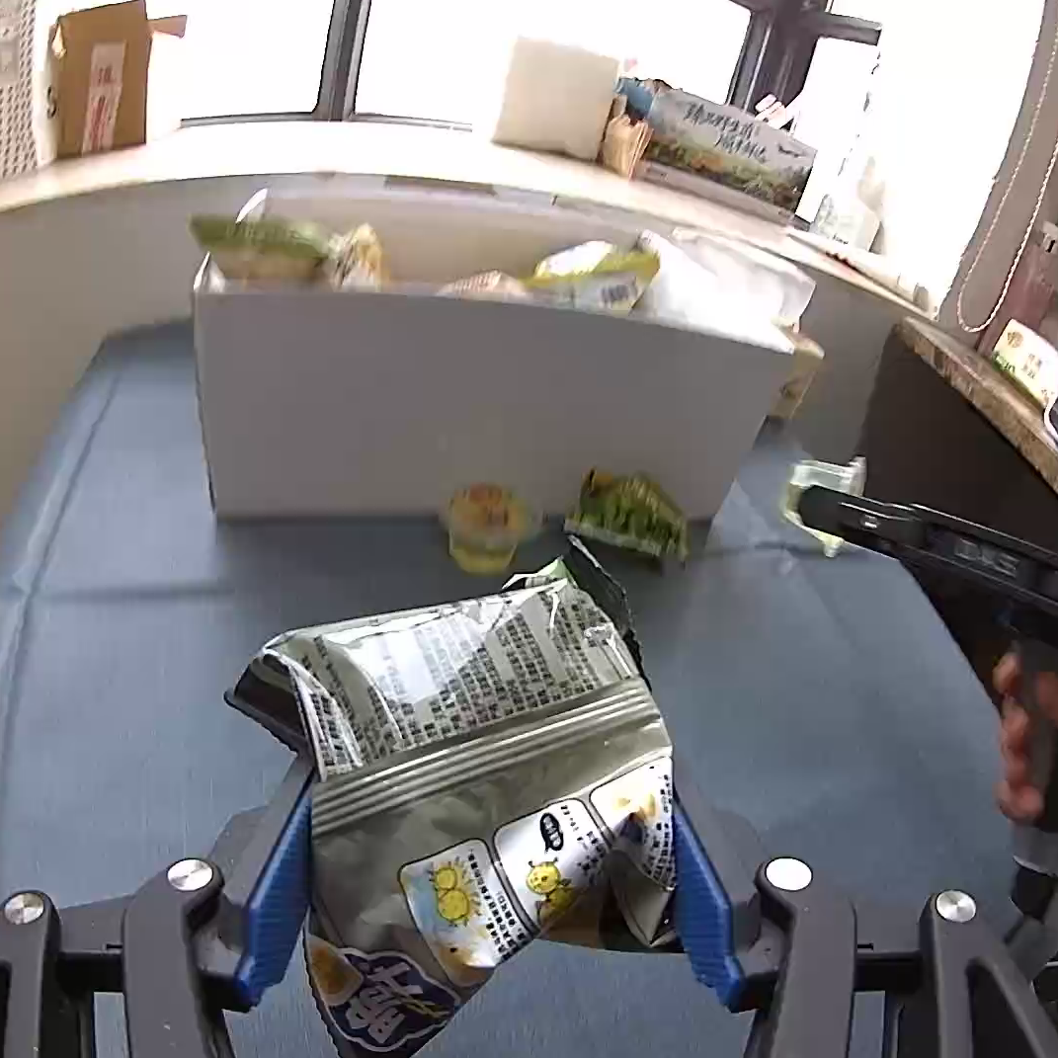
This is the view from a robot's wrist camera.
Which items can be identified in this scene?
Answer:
The scene contains a snack bag, a gripper, a white box of packages, a small jelly cup, a green packet, a cardboard box and a hand holding a black device.
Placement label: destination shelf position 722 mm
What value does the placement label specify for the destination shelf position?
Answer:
The label specifies a shelf position of 722 mm.
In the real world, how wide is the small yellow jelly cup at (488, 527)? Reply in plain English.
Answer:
1.5 in wide.
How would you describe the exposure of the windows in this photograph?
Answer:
The windows are heavily overexposed and appear almost entirely white.
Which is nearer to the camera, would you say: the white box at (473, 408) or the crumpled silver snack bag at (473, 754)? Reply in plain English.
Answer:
That would be the crumpled silver snack bag.
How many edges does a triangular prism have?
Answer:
Nine edges
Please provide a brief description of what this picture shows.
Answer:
A gripper with blue pads holds a shiny snack package above a blue-grey surface, with a white box of packaged items behind it and a hand operating another device at the right.
